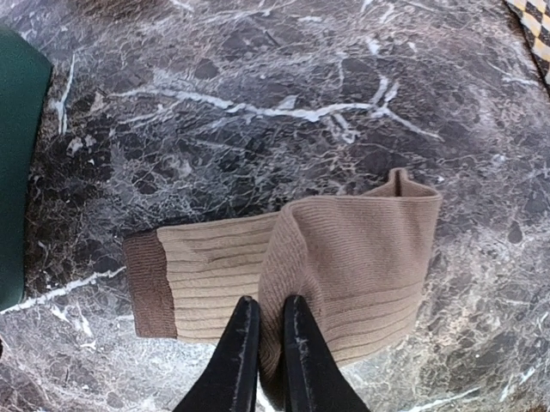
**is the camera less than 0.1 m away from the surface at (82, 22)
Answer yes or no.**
No

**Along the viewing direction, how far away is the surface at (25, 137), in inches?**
Approx. 6.7 in

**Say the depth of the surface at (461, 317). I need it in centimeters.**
Approx. 16.4 cm

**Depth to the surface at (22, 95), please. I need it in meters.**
Approx. 0.158 m

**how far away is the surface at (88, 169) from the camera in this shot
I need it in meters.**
Approx. 0.182 m

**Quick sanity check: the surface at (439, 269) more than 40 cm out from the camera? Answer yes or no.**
No

